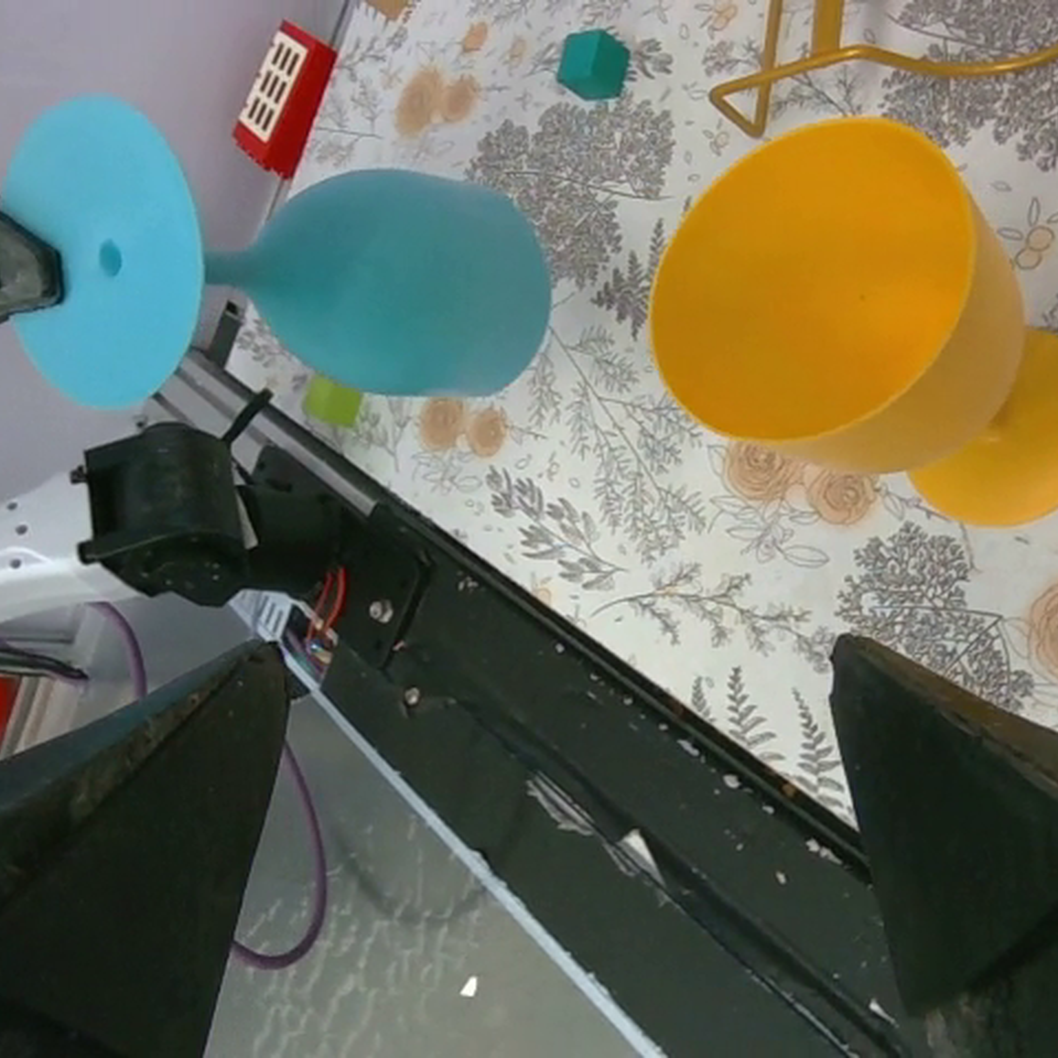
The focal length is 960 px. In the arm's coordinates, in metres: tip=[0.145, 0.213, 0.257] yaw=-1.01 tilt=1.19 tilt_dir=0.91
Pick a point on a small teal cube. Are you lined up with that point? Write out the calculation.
Small teal cube: at (596, 60)
Going straight down, the gripper lands at: (1029, 684)
Offset right in the picture: about -0.170 m
Offset up in the picture: about 0.318 m
Picture right, in the arm's axes = (cos(yaw), sin(yaw)) = (cos(-1.01), sin(-1.01)) = (0.532, -0.847)
Picture up, in the arm's axes = (-sin(yaw), cos(yaw)) = (0.847, 0.532)
Move = offset right * picture right + offset up * picture up = -0.170 * (0.532, -0.847) + 0.318 * (0.847, 0.532) = (0.179, 0.313) m
Target = tip + move = (0.145, 0.213) + (0.179, 0.313) = (0.324, 0.526) m
Distance to move = sqrt(0.179^2 + 0.313^2) = 0.361 m
Lined up (within 0.02 m)? 0.361 >= 0.02, so no
